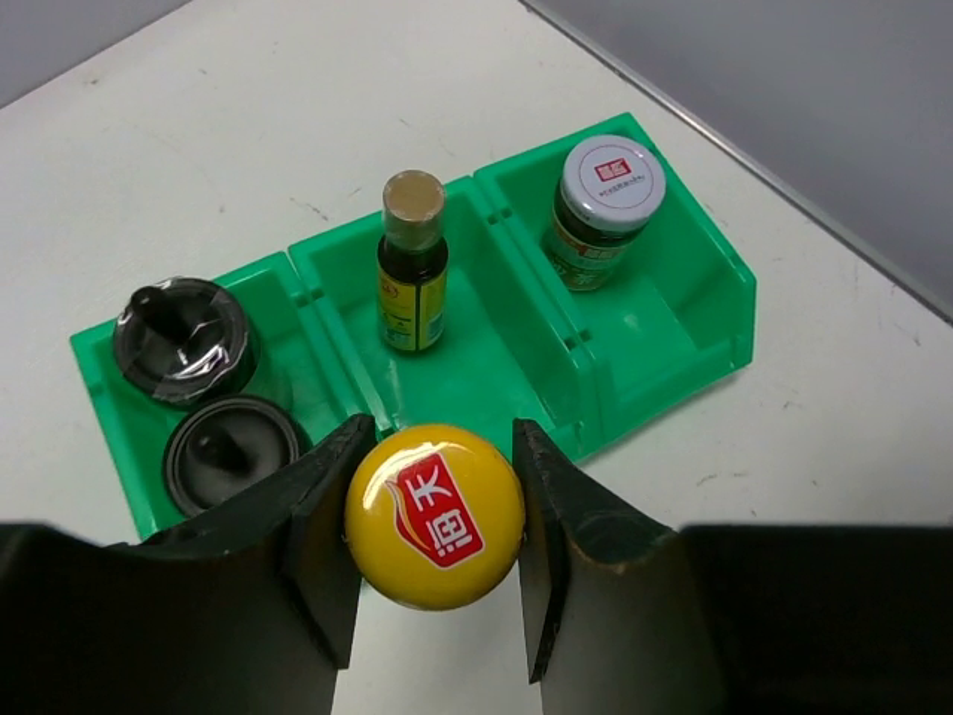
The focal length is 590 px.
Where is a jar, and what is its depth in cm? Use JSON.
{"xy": [611, 189], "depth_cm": 33.7}
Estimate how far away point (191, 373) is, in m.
0.27
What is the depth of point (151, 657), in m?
0.05
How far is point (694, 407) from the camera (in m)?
0.40
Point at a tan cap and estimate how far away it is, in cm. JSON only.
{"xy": [414, 197], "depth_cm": 25.9}
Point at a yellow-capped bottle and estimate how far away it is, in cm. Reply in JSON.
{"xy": [411, 249], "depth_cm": 27.7}
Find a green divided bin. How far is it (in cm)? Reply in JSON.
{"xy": [666, 328], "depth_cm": 41.7}
